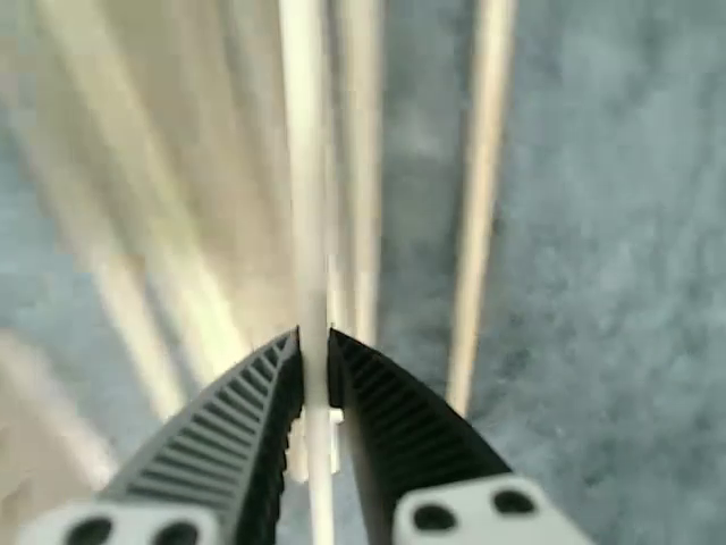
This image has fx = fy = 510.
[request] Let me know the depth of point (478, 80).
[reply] 10.2 centimeters.
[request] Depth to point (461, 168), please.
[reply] 11.1 centimeters.
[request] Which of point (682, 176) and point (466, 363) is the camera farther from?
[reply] Point (466, 363).
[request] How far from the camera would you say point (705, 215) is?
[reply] 12.0 centimeters.
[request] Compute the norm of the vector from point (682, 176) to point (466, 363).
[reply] 6.7 centimeters.
